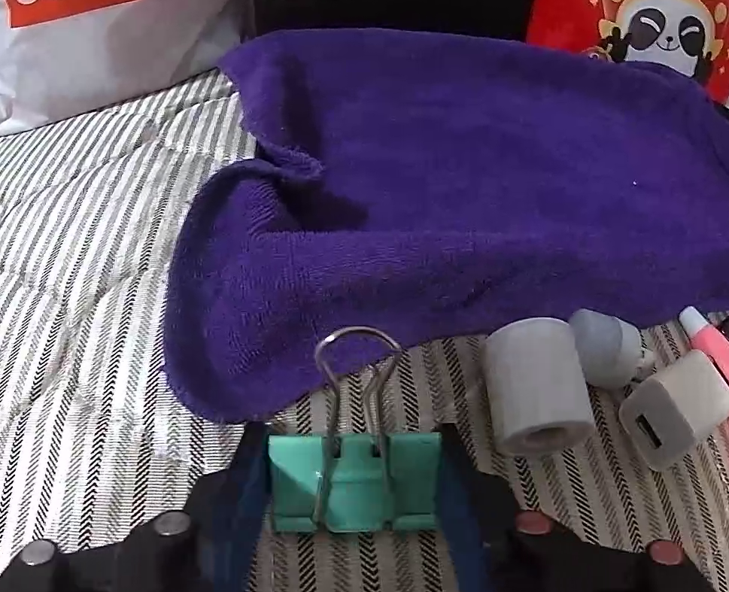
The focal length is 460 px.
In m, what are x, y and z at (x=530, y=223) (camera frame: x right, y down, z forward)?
(0.071, -0.032, 0.187)

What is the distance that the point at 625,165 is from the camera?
0.772 ft

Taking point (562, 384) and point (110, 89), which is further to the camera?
point (110, 89)

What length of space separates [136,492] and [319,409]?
0.059 meters

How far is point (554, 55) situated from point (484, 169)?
0.477 feet

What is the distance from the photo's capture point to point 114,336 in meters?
0.144

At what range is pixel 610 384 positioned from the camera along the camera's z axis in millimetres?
131

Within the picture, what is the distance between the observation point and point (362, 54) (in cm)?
25.8

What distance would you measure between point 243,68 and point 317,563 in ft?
0.786

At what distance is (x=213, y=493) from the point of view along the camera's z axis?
0.086 m

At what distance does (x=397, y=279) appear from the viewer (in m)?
0.127

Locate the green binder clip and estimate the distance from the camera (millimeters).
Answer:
[355, 492], 106 millimeters

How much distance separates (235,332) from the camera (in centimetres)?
12.3

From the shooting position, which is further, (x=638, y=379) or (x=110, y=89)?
(x=110, y=89)

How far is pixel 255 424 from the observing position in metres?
0.114

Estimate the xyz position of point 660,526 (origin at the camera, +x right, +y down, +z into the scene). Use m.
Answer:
(0.092, 0.069, 0.108)

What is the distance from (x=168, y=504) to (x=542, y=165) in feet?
0.730

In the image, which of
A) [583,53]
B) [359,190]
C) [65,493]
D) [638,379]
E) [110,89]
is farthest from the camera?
[583,53]
